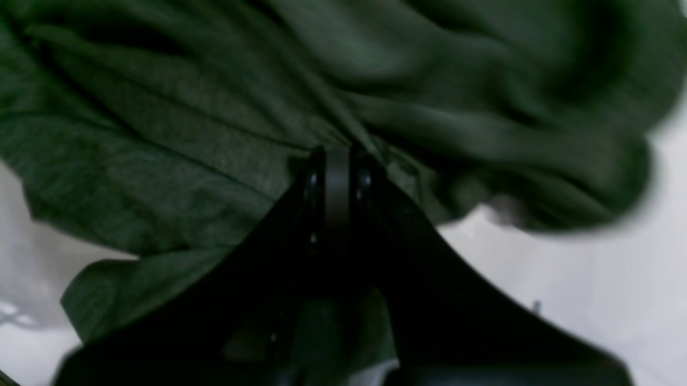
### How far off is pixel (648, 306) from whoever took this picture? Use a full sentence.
From the lens, pixel (648, 306) is about 12.8 cm away.

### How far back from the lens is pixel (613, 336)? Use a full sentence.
The distance between the lens and pixel (613, 336) is 13.2 cm.

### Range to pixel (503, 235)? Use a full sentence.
From the lens, pixel (503, 235) is about 11.7 cm away.

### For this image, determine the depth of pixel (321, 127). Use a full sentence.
From where the picture was taken, pixel (321, 127) is about 11.4 cm away.

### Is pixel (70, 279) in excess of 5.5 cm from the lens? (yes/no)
Yes.

